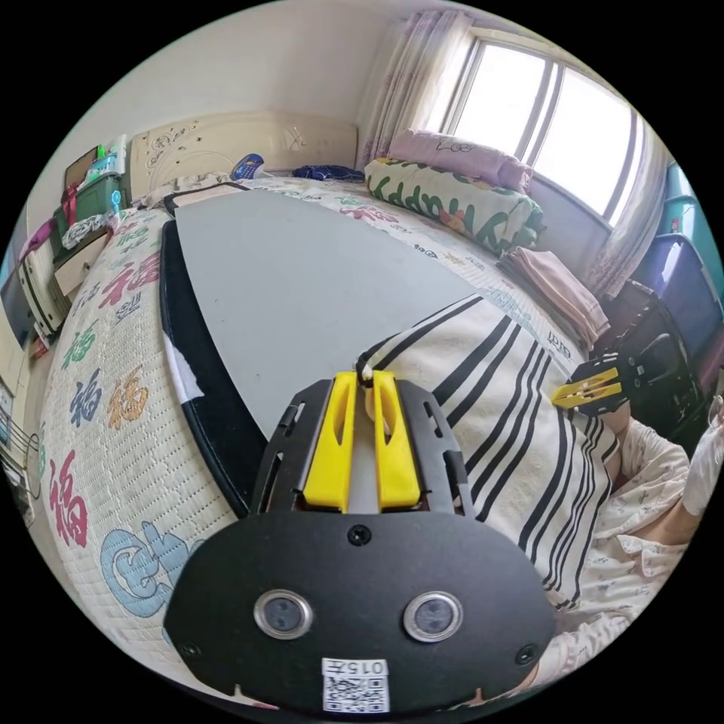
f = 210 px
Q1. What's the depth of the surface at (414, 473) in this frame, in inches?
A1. 2.7 inches.

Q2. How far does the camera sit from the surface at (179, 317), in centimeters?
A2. 21.6 centimeters.

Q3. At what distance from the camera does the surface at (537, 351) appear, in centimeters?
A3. 29.0 centimeters.

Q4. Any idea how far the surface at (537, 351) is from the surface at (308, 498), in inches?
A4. 15.5 inches.

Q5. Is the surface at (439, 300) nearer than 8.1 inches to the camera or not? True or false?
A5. False.

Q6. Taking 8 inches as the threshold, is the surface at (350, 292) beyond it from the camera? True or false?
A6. True.

